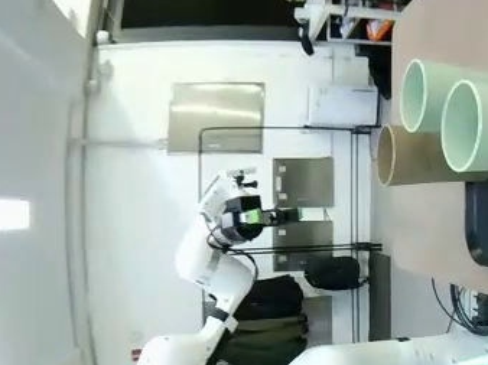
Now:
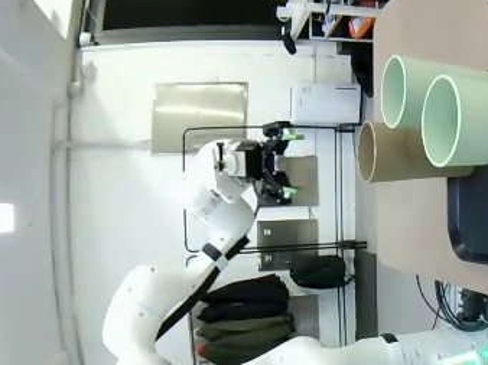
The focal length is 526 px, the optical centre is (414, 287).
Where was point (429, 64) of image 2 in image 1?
[450, 68]
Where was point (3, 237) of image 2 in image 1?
[17, 233]
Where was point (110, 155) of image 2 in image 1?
[126, 153]
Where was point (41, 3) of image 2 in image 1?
[59, 2]
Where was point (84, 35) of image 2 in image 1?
[102, 33]
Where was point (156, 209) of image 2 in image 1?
[172, 208]
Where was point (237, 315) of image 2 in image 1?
[251, 314]
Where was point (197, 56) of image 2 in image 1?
[214, 57]
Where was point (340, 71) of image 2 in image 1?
[357, 73]
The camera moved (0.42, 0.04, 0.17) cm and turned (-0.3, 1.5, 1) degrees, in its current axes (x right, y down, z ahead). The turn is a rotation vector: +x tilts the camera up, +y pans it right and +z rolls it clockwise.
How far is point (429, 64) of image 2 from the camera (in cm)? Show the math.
Same point in image 1: (450, 68)
Lens distortion: too large to triangulate
Depth ≈ 57.2 cm
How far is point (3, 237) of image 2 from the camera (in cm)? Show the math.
Same point in image 1: (17, 233)
Lens distortion: too large to triangulate
Depth ≈ 262.3 cm
